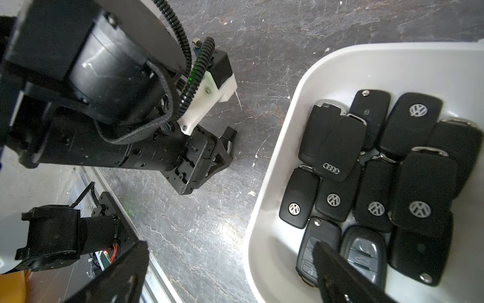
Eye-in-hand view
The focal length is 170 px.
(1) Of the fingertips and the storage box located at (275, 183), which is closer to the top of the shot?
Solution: the storage box located at (275, 183)
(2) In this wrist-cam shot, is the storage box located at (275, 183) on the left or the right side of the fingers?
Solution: right
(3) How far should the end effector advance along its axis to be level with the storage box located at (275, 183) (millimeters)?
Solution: 94 mm
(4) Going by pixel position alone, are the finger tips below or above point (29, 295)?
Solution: above
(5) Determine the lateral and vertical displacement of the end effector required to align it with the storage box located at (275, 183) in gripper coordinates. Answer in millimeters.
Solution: 46 mm right and 28 mm down
